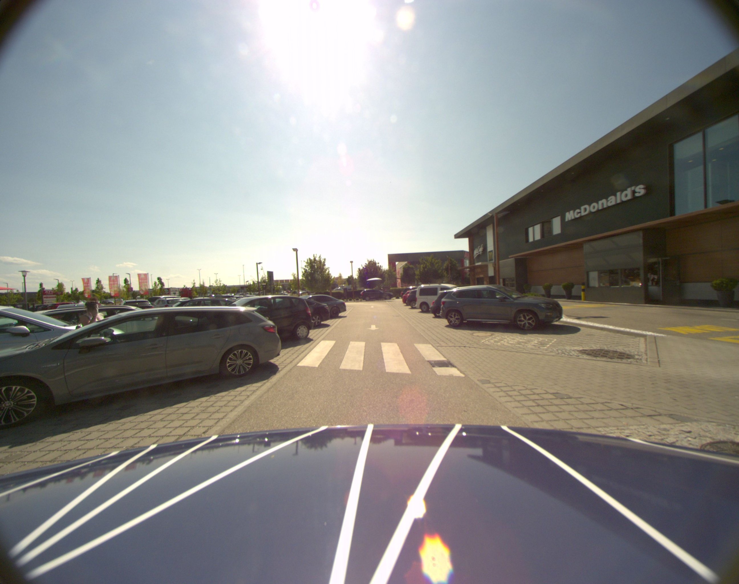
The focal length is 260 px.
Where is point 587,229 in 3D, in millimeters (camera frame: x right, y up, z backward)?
(14774, 4461, -17730)

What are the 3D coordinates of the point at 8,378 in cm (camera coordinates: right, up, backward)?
(-457, -106, -328)

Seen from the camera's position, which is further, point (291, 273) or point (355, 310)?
point (291, 273)

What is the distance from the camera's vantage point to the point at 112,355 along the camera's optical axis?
3.88 meters

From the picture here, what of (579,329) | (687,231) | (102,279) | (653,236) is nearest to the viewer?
(579,329)

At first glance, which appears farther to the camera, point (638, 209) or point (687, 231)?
point (638, 209)

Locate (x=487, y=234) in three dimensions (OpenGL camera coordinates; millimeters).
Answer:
(14790, 7584, -32778)

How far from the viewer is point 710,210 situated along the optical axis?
1007 cm

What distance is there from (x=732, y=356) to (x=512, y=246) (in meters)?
24.4

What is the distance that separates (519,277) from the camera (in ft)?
81.5

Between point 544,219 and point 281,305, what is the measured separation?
22.9 m

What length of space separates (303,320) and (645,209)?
61.1 feet

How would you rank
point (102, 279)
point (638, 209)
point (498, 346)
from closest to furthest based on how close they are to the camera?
point (498, 346)
point (638, 209)
point (102, 279)

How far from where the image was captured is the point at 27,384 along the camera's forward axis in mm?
3225

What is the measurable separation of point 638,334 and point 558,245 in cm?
1245

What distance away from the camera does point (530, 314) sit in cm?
891

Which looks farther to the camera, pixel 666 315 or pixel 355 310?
pixel 355 310

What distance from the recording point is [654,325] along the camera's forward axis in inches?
353

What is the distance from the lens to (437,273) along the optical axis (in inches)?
1687

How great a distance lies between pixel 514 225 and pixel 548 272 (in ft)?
22.7

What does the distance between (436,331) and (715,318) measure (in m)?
10.0

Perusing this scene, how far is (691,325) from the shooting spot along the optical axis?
28.3 feet

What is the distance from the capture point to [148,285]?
1919 inches
